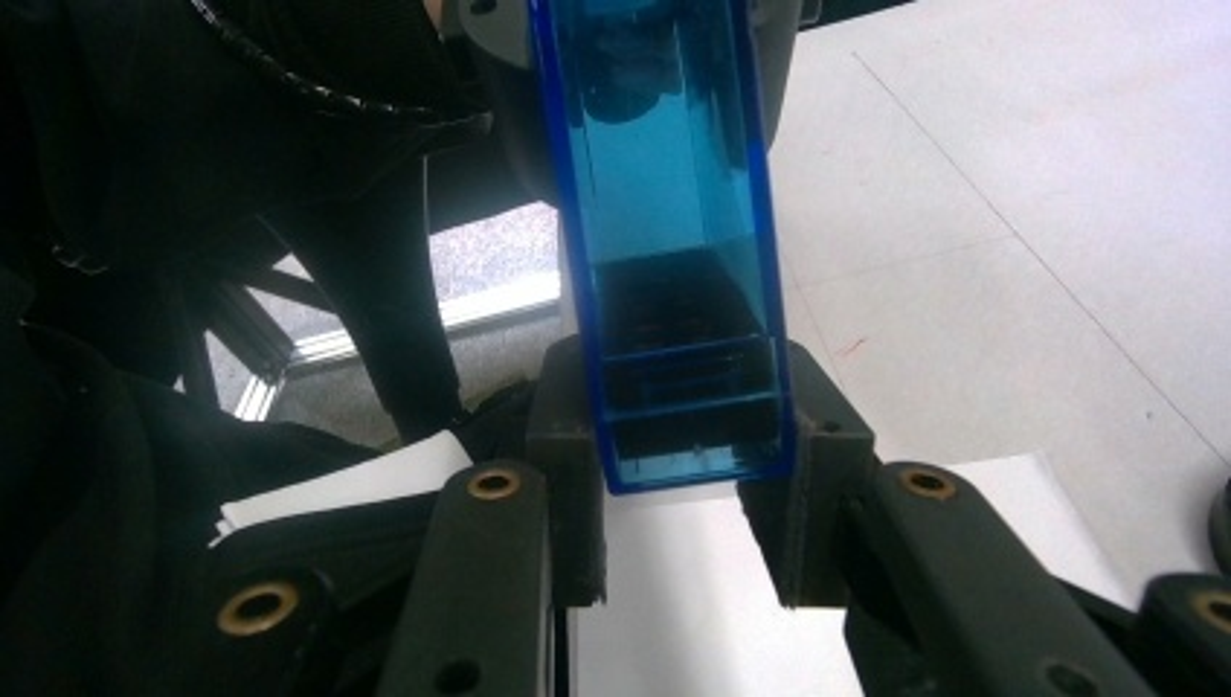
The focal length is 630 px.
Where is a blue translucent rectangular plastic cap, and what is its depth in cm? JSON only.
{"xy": [677, 181], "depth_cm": 8.0}
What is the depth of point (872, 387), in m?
0.225
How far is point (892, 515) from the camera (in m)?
0.066
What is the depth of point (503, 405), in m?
0.380
